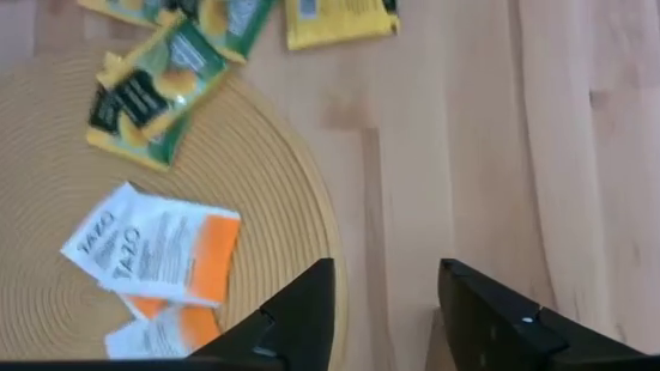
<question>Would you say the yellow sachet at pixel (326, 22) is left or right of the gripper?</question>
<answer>left</answer>
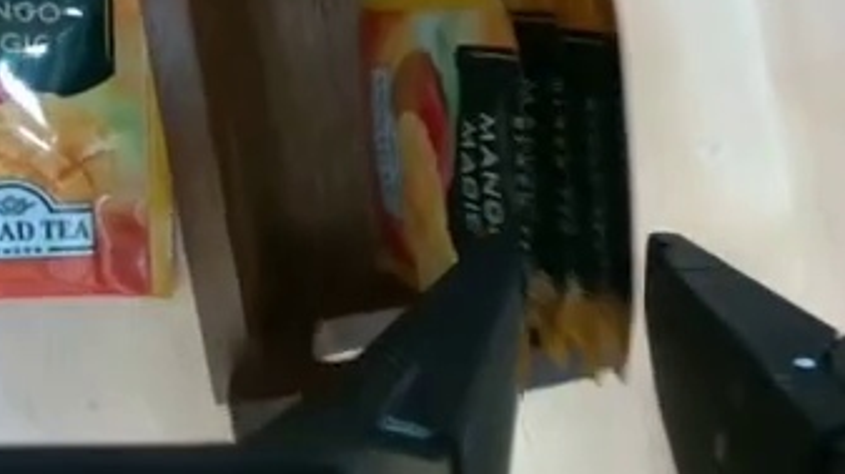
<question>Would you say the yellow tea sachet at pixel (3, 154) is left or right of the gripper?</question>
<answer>left</answer>
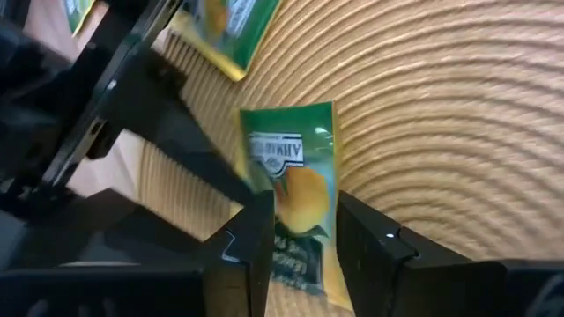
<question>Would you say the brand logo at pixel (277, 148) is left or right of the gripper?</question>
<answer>left</answer>
